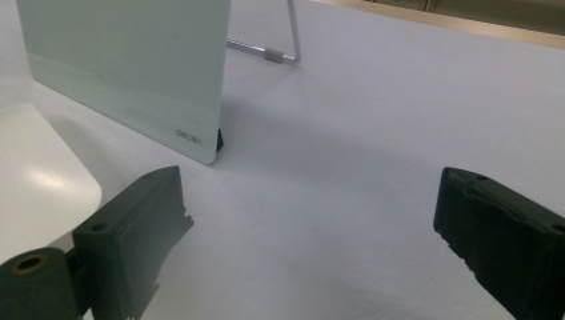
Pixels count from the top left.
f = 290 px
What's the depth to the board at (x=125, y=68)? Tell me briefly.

19.2 centimetres or so.

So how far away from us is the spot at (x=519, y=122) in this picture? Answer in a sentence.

It's 22.0 centimetres away.

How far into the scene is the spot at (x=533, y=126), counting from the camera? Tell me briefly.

Somewhere near 21.7 centimetres.

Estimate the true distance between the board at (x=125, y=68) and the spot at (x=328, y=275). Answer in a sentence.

The distance is about 18.0 centimetres.

